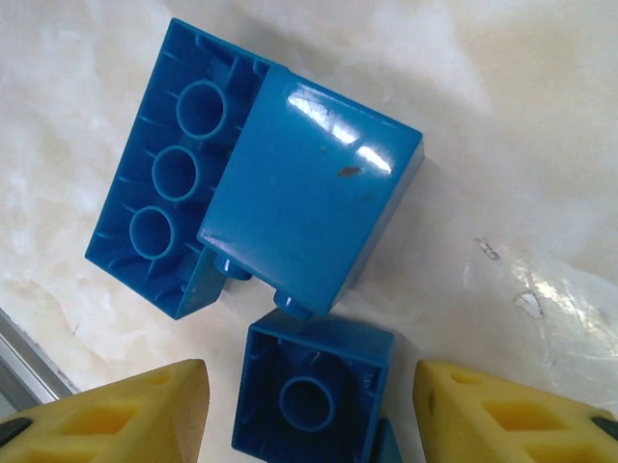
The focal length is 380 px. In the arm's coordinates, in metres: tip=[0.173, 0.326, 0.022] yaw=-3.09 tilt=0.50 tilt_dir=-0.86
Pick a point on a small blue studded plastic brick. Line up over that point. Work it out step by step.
Small blue studded plastic brick: pixel (314, 373)
Spot straight below the gripper: (311, 379)
Offset right in the picture ≈ 0.003 m
Offset up in the picture ≈ 0.005 m
Picture right, in the arm's axes = (cos(yaw), sin(yaw)) = (cos(-3.09), sin(-3.09)) = (-0.999, -0.052)
Picture up, in the arm's axes = (-sin(yaw), cos(yaw)) = (0.052, -0.999)
Move = offset right · picture right + offset up · picture up = 0.003 · (-0.999, -0.052) + 0.005 · (0.052, -0.999) = (-0.003, -0.005) m
New position = tip + move = (0.173, 0.326) + (-0.003, -0.005) = (0.170, 0.321) m
Distance to move = √((-0.003)² + (-0.005)²) = 0.006 m
Already lined up (within 0.02 m)? 0.006 < 0.02, so yes
